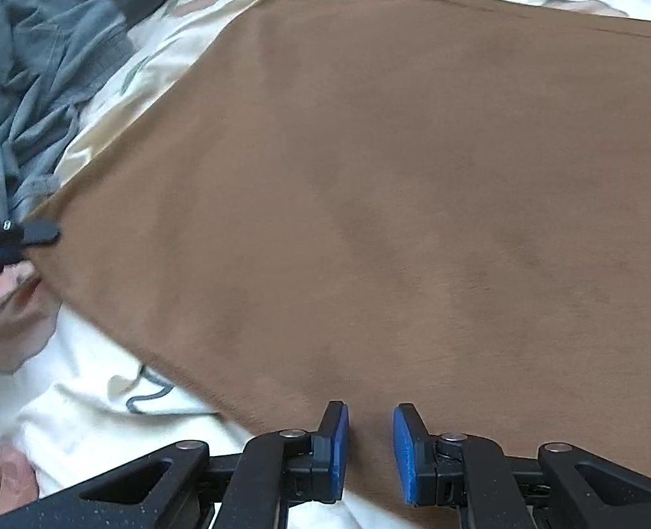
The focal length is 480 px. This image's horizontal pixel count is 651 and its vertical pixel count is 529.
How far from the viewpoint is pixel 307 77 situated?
328mm

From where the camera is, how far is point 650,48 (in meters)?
0.24

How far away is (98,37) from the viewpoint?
1.484 ft

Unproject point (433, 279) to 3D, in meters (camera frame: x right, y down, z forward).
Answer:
(0.047, 0.006, 0.205)

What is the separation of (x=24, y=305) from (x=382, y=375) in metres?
0.27

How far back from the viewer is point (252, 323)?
22.0 cm

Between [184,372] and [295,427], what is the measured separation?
64mm

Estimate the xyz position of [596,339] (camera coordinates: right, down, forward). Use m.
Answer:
(0.106, 0.029, 0.165)

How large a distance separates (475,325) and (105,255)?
0.23 m

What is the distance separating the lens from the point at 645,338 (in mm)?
157

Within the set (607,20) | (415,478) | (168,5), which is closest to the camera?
(415,478)

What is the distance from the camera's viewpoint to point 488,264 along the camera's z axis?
0.658 ft

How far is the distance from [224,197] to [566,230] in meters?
0.19

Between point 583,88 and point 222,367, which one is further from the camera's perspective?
point 583,88

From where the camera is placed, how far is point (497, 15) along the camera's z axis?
0.31 meters

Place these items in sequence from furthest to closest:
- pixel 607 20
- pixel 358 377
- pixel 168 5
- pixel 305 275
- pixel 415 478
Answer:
pixel 168 5
pixel 607 20
pixel 305 275
pixel 358 377
pixel 415 478

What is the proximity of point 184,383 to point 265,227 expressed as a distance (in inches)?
3.66

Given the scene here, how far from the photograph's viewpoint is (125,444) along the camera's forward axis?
0.21 m

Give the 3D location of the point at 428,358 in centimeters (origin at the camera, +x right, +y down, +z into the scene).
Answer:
(4.1, 3.7, 18.5)

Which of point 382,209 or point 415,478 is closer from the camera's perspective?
point 415,478

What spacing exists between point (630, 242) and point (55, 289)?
33.5 centimetres

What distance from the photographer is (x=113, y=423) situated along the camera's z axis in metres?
0.22
